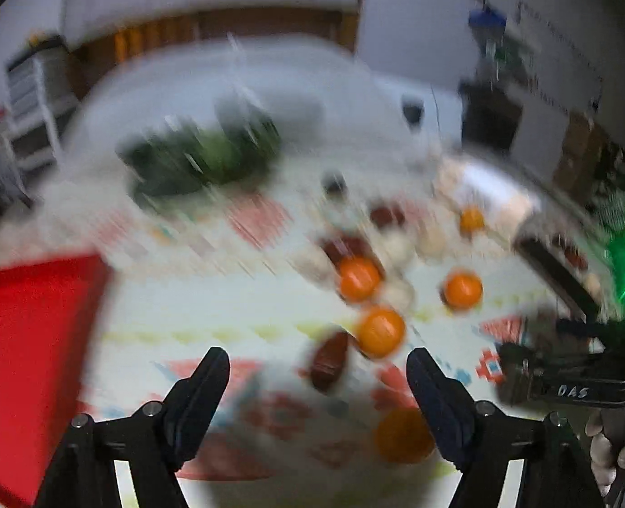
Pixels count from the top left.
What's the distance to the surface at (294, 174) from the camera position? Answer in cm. 39.1 centimeters
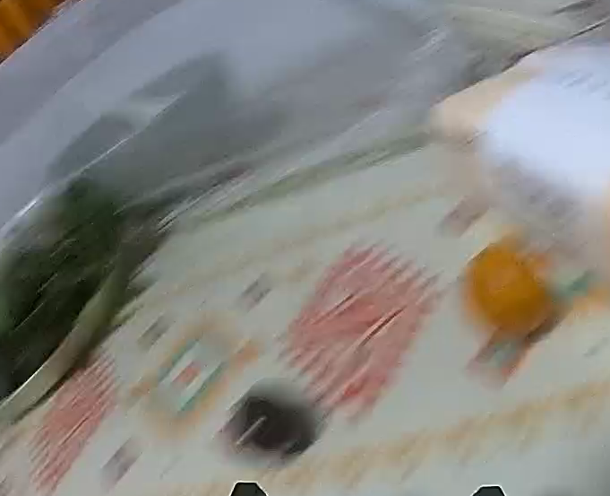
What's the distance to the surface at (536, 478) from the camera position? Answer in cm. 14.6 centimeters
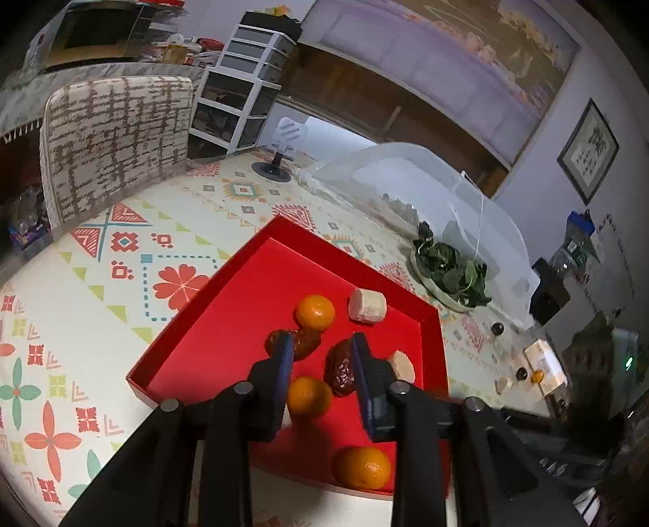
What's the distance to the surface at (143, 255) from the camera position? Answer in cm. 18.8 centimeters
